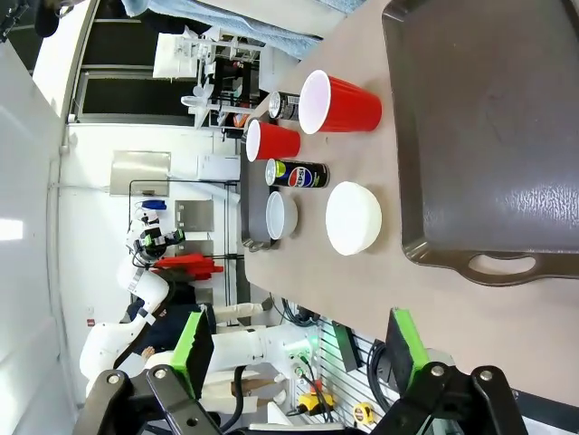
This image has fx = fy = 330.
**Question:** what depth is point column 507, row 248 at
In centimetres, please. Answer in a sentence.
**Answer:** The distance from the camera to point column 507, row 248 is 29.3 cm.

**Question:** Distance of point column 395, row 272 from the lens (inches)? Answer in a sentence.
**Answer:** In this image, the depth of point column 395, row 272 is roughly 18.2 in.

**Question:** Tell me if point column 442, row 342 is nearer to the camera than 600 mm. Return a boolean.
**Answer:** True

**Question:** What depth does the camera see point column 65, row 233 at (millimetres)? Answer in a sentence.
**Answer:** From where the picture was taken, point column 65, row 233 is about 3123 mm away.

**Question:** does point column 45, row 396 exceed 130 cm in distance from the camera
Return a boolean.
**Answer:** True

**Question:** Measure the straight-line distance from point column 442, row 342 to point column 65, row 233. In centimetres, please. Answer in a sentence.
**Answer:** The straight-line distance between point column 442, row 342 and point column 65, row 233 is 392.3 cm.

